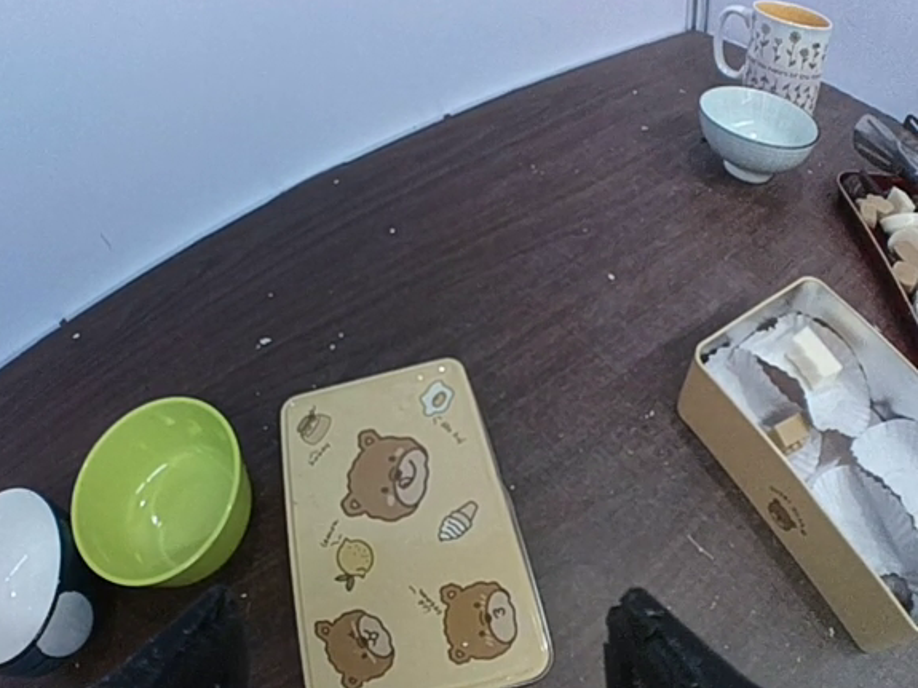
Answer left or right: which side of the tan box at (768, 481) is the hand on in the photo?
Left

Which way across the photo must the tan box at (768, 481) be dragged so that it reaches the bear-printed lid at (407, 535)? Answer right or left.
Left

